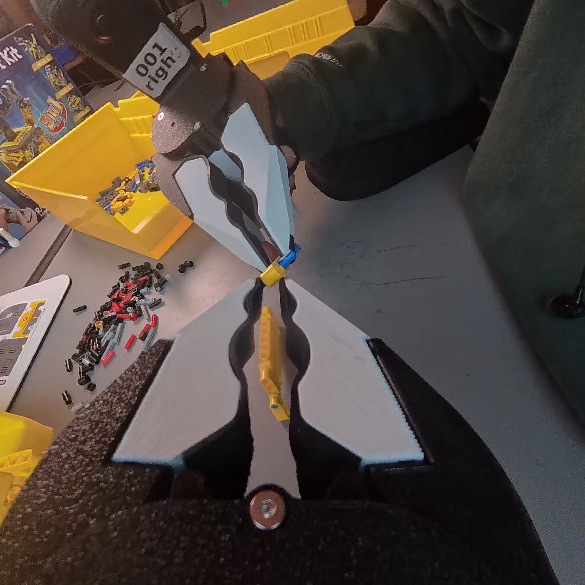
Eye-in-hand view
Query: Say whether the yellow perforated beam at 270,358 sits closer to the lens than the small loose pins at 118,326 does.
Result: Yes
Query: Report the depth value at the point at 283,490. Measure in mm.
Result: 172
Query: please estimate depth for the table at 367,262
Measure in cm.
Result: 27.6
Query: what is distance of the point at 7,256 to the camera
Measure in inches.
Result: 21.3
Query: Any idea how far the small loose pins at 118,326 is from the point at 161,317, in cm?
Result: 5.0
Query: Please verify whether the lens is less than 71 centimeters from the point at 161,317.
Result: Yes
